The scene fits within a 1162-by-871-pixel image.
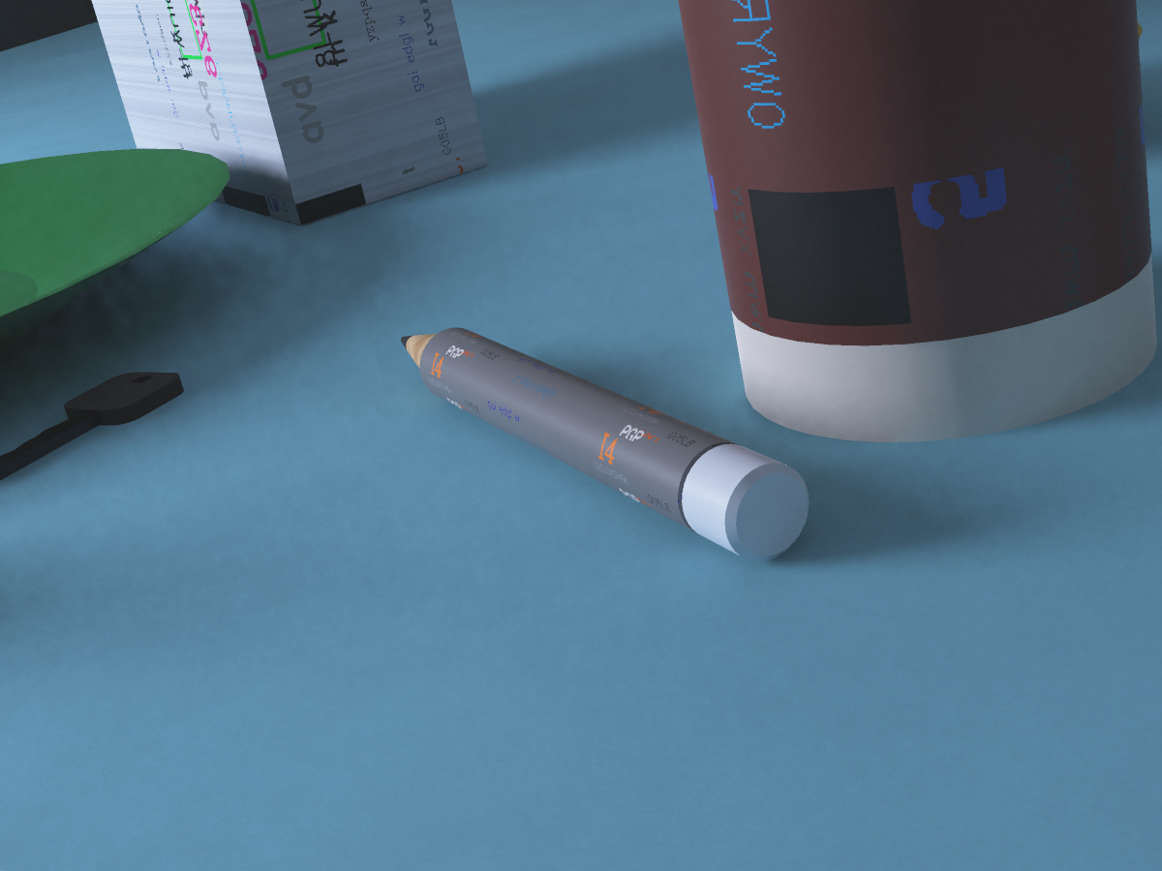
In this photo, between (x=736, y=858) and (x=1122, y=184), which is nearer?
(x=736, y=858)

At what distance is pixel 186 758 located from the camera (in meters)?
0.182

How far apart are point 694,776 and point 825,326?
3.32 inches

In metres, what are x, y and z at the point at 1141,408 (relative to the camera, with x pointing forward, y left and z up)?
(0.219, -0.078, 0.004)

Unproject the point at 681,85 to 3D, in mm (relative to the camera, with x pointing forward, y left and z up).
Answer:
(524, -34, 117)

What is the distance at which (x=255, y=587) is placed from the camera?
0.728 ft

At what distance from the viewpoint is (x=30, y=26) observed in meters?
1.320

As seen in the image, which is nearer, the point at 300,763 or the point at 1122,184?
the point at 300,763

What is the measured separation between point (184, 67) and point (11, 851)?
0.344 metres

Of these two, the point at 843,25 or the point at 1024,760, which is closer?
the point at 1024,760

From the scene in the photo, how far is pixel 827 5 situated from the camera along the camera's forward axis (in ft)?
0.664

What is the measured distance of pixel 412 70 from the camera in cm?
44.3

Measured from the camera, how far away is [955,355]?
21.7 cm

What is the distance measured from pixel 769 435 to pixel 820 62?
58 mm

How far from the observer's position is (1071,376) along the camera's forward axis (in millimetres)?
220

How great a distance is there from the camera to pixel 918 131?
0.205m

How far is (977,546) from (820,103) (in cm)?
6.3
